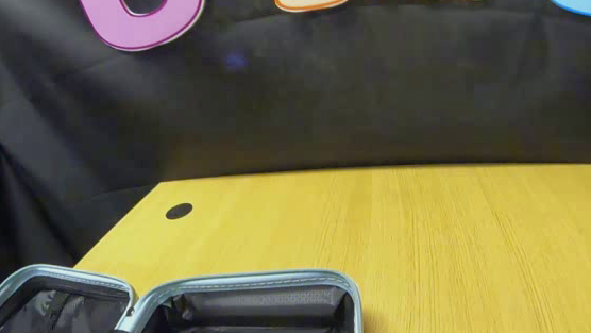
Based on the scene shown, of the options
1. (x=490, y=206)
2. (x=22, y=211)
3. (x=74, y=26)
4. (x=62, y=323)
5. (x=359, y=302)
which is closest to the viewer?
(x=359, y=302)

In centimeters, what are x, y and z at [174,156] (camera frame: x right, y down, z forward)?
(-26.6, -3.0, 72.6)

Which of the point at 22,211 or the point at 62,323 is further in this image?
the point at 22,211

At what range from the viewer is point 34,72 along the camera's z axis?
63.3cm

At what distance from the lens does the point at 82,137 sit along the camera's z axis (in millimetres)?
720

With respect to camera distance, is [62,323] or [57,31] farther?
[57,31]

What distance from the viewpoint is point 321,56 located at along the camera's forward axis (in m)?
0.585

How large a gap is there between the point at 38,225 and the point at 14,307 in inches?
19.40

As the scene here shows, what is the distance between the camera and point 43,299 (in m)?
0.359

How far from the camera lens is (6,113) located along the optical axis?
663mm

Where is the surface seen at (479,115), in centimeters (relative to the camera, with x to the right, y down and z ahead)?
(36.4, -13.0, 60.0)

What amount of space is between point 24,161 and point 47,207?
174 millimetres

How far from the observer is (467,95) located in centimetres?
58.7

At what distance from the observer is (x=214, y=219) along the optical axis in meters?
0.592

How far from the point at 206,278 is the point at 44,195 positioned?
77.1 cm

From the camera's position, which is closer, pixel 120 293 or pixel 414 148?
pixel 120 293

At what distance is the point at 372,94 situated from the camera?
61.6 cm

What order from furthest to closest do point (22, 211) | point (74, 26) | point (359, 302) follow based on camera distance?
point (22, 211) → point (74, 26) → point (359, 302)

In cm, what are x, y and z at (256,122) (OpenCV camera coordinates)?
(-7.4, -9.9, 66.8)

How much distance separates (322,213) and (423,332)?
0.958ft

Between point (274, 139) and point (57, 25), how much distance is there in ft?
1.954

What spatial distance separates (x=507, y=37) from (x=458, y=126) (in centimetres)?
24.1

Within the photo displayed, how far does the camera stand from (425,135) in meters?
0.640
